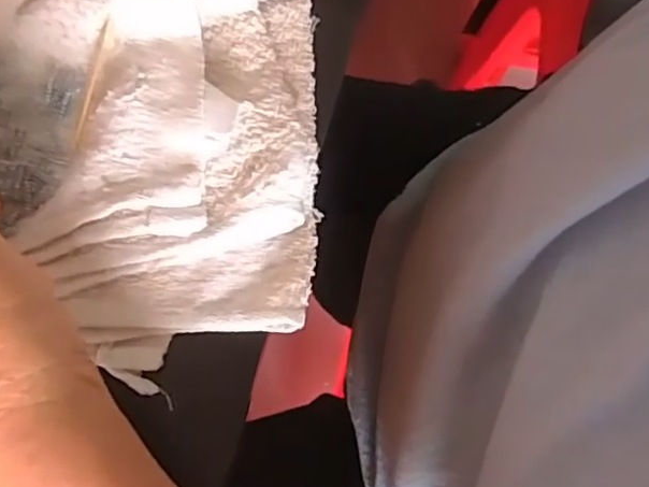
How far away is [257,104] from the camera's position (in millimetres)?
253

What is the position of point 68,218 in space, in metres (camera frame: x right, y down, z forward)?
(-0.094, -0.009, 0.230)

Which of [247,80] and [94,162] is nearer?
[94,162]

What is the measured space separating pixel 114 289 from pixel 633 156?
0.587ft

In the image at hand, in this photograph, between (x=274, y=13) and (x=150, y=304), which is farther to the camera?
(x=274, y=13)

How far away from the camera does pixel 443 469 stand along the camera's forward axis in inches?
11.20

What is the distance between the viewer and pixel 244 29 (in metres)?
0.268

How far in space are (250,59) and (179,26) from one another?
0.101 ft

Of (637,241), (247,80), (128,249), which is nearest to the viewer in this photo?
(637,241)

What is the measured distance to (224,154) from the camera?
24.6 cm

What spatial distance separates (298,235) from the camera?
25.0 cm

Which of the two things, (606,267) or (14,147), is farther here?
(14,147)

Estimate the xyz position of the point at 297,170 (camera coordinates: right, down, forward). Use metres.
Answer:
(-0.011, -0.028, 0.246)

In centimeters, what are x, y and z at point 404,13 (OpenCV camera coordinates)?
(14.4, -42.6, 121.9)

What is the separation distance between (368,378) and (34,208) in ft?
0.710

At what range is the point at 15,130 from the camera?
0.245 m

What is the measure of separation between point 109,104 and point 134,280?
2.68 inches

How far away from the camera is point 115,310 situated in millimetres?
229

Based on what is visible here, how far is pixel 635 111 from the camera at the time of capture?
0.209 meters

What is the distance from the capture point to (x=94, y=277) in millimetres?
229

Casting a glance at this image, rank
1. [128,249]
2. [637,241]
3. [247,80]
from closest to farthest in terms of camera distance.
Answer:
[637,241], [128,249], [247,80]

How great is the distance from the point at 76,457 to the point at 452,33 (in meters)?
1.211

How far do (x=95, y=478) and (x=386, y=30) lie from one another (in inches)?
46.23
